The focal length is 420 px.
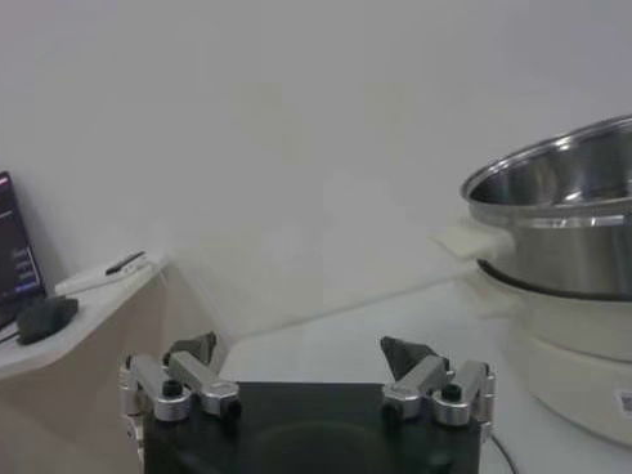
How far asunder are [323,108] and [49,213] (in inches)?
22.18

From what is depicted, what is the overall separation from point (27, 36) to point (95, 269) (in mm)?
434

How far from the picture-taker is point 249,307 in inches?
31.84

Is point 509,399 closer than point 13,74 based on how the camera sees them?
Yes

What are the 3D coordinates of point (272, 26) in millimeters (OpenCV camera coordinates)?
(-72, -340, 681)

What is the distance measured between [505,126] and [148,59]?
1.973ft

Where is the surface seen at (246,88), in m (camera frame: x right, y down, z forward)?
(-0.119, -0.250, 0.708)

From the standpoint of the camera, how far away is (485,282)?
0.420 meters

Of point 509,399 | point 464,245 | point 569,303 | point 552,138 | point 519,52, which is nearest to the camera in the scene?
point 569,303

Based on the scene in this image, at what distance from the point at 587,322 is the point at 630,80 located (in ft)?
1.668

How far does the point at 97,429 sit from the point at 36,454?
7.29 inches

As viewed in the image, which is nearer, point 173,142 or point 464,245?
point 464,245

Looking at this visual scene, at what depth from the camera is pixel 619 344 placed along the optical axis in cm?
33.1

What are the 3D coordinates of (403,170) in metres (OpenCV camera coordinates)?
(0.145, -0.111, 0.725)

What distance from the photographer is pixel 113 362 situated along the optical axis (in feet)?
2.833

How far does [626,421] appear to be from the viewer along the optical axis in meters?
0.353

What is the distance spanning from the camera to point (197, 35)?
2.268 feet

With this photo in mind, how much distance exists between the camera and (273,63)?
69.5 cm

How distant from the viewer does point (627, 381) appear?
34.0 cm

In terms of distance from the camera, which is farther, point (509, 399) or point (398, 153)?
point (398, 153)

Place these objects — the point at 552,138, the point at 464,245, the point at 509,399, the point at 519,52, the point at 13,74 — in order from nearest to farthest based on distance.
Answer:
1. the point at 464,245
2. the point at 509,399
3. the point at 552,138
4. the point at 519,52
5. the point at 13,74

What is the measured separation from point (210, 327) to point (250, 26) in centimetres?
55.2

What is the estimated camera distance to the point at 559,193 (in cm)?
51.1
